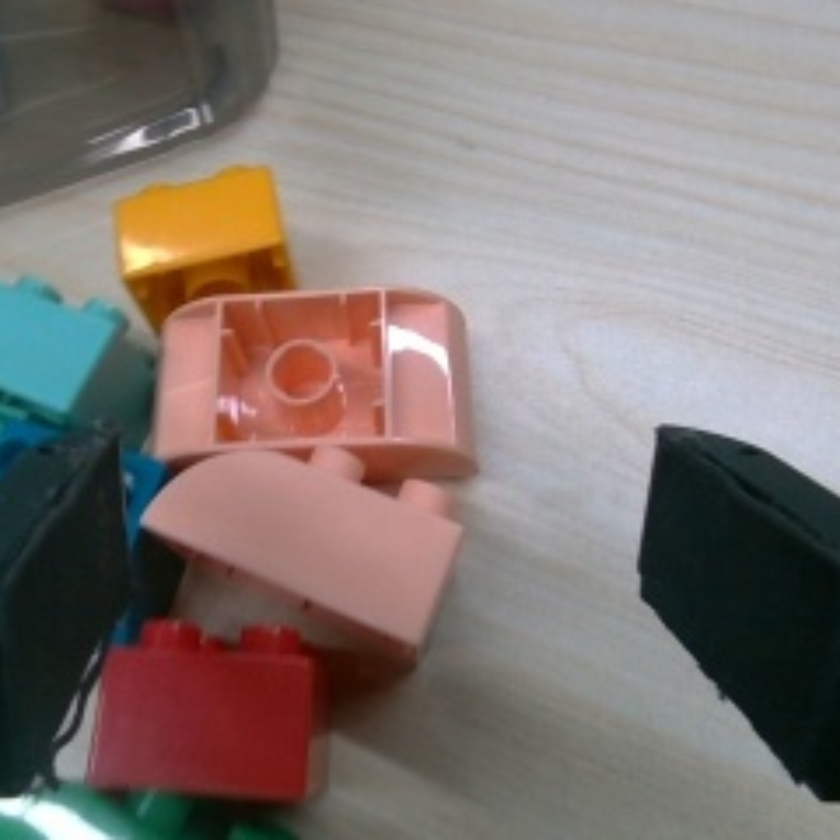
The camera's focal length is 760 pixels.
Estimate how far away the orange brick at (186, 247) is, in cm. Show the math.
Real span ≈ 3.1 cm
Endpoints: (121, 268), (281, 218)
Span in the image = √((281 − 121)² + (268 − 218)²) = 168 px
Depth = focal length × real span / span in the image = 760 × 3.1 / 168 = 14.0 cm
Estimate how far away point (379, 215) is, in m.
0.178
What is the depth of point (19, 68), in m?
0.207
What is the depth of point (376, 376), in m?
0.142
